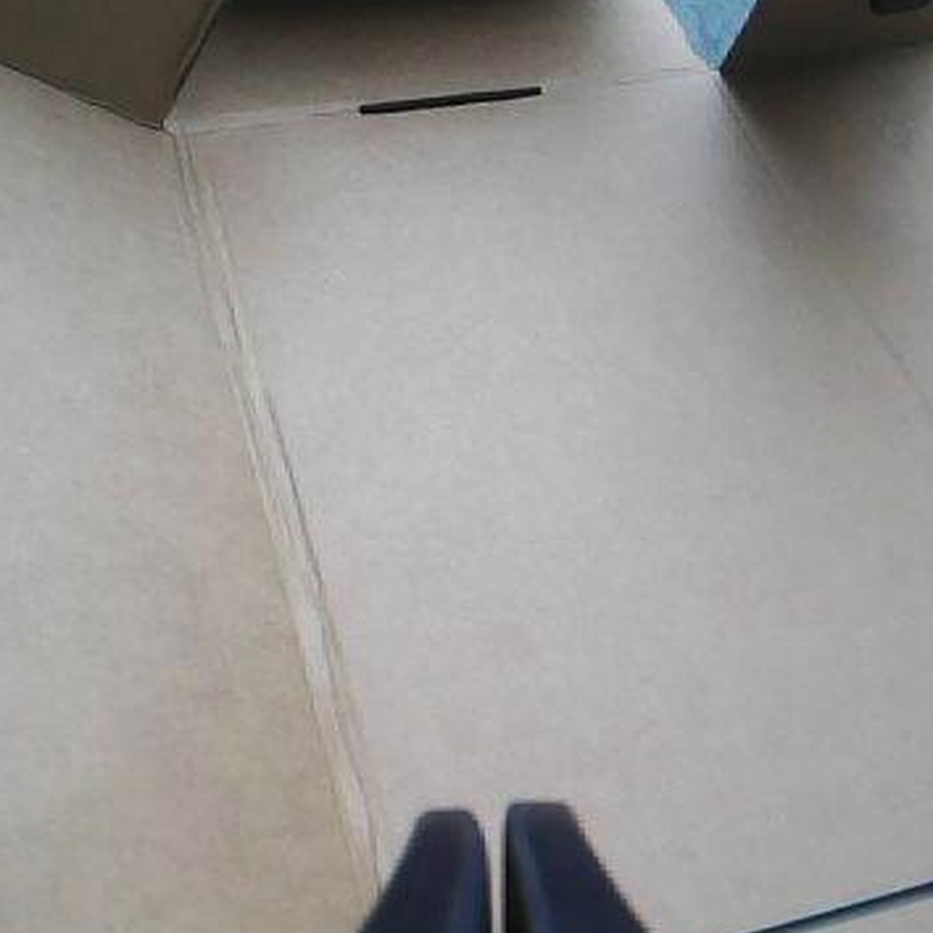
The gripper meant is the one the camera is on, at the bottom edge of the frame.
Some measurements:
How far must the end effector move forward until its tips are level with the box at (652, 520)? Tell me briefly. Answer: About 204 mm along the axis.
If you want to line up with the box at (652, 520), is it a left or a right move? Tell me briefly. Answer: From what I can see, right.
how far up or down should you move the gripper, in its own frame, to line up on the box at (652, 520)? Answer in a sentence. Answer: You'd move 33 mm down.
